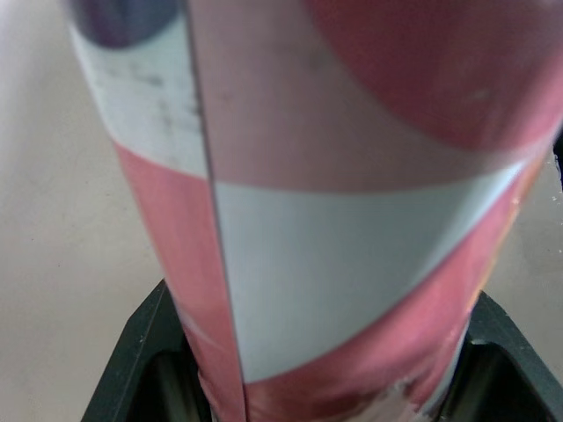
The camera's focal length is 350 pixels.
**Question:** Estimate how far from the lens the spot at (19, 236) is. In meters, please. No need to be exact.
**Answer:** Depth: 0.12 meters.

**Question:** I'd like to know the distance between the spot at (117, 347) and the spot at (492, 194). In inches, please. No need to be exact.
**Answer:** Around 3 inches, point to point.

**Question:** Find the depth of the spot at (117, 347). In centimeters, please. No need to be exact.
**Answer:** Approximately 6 centimeters.

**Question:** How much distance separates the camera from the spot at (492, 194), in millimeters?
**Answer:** About 66 millimeters.

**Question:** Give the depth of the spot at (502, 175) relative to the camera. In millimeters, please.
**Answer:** Its depth is about 65 millimeters.

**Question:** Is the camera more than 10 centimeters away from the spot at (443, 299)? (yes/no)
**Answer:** no

